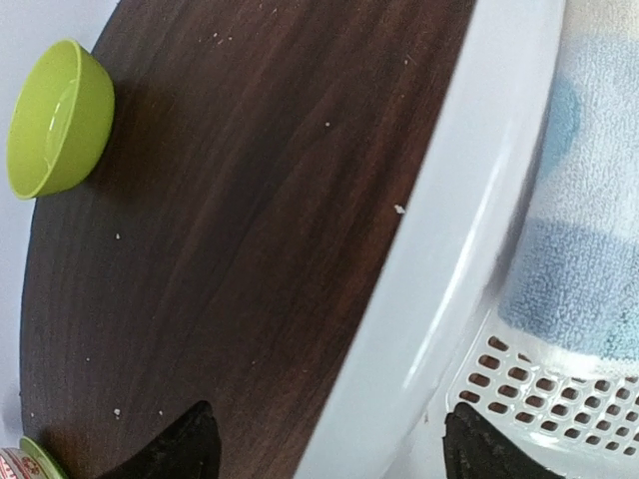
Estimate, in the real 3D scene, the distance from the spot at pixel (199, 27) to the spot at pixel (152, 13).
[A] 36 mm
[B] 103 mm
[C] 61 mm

[C]

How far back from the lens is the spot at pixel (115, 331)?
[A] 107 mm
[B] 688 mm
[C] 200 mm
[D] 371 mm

[C]

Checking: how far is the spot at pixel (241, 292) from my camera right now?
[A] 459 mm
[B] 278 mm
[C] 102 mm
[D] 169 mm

[D]

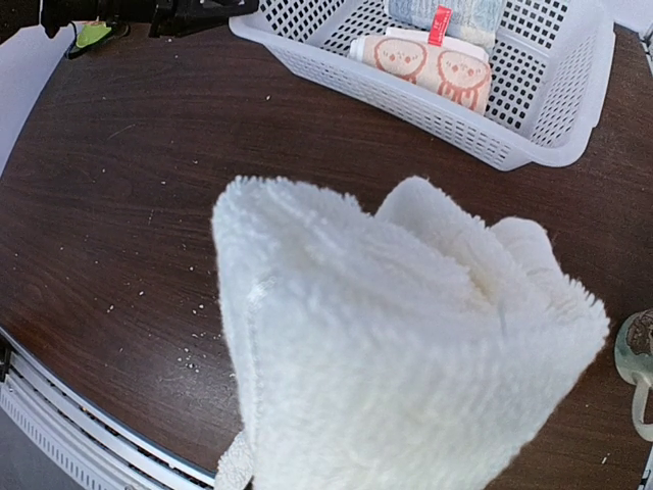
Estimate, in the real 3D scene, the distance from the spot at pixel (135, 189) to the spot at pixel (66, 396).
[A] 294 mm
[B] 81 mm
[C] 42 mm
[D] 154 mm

[A]

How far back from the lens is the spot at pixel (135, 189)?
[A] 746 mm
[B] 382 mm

[B]

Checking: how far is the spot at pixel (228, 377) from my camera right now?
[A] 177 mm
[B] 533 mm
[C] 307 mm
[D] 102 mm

[C]

